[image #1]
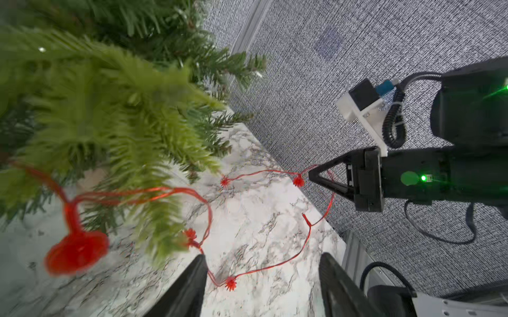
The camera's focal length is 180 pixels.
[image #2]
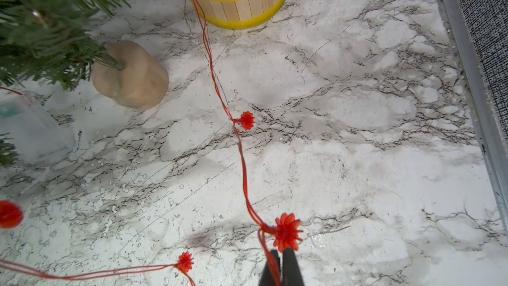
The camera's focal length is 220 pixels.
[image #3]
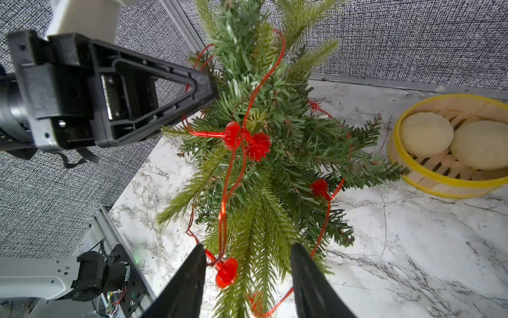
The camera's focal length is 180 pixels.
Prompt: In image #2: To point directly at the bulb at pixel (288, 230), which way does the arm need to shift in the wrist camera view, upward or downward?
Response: up

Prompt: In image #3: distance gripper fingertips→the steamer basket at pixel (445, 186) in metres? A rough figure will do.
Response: 0.37

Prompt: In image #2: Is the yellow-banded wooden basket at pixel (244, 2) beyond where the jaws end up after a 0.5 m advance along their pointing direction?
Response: No.

